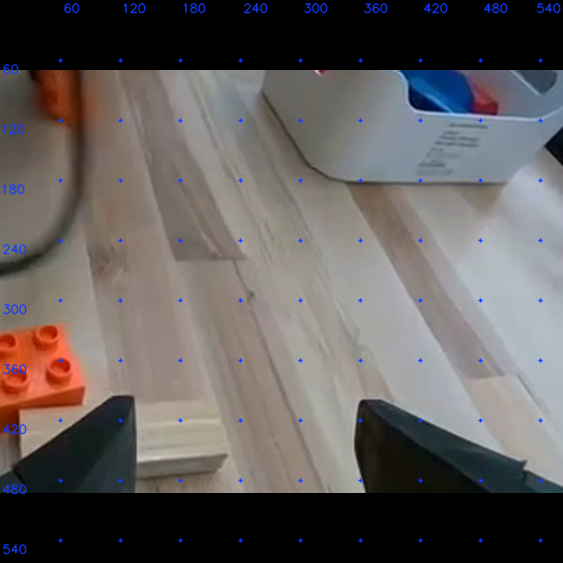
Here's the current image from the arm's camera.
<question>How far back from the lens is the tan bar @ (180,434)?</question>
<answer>about 21.2 cm</answer>
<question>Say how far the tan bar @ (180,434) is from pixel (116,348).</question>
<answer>about 5.6 cm</answer>
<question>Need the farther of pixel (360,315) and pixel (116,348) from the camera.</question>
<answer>pixel (360,315)</answer>
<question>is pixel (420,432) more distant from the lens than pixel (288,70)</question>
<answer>no</answer>
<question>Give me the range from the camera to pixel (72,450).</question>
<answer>about 7.8 cm</answer>
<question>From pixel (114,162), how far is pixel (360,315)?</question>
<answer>about 16.4 cm</answer>
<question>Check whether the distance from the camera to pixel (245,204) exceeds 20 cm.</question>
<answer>yes</answer>
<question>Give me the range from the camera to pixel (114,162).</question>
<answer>about 33.3 cm</answer>
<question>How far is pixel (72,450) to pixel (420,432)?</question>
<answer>about 5.1 cm</answer>
